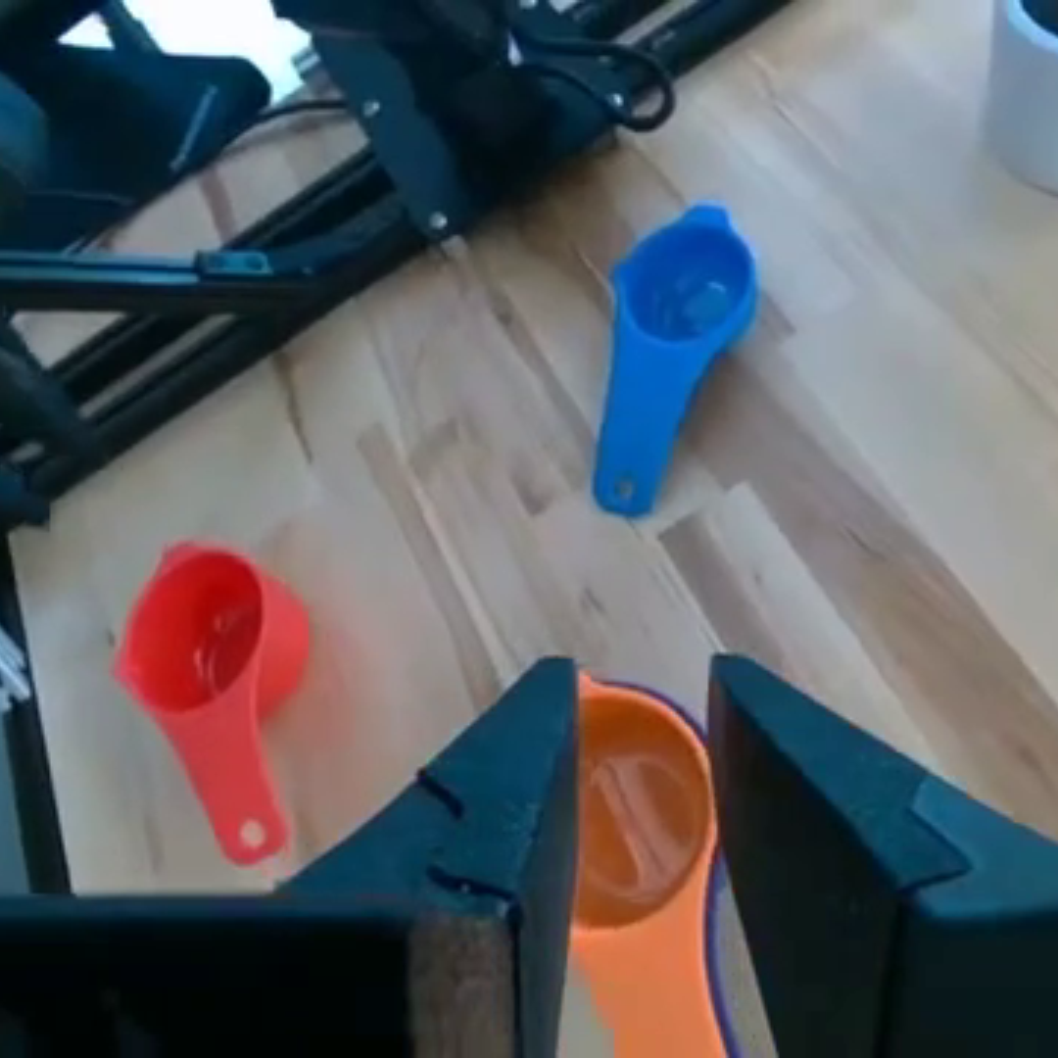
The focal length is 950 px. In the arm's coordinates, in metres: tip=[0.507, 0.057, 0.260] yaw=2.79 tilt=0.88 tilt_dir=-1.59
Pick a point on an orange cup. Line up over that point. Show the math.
Orange cup: at (630, 824)
Where the gripper would land: (874, 898)
Gap right in the image ≈ -0.083 m
Gap up in the image ≈ 0.028 m
Image right, in the arm's axes = (cos(yaw), sin(yaw)) = (cos(2.79), sin(2.79)) = (-0.939, 0.344)
Image up, in the arm's axes = (-sin(yaw), cos(yaw)) = (-0.344, -0.939)
Move = gap right × image right + gap up × image up = -0.083 × (-0.939, 0.344) + 0.028 × (-0.344, -0.939) = (0.068, -0.055) m
Goal = tip + move = (0.507, 0.057) + (0.068, -0.055) = (0.575, 0.002) m
Length of the move = √(0.068² + (-0.055)²) = 0.087 m
Lined up before moving (within 0.02 m)? 0.087 ≥ 0.02, so no
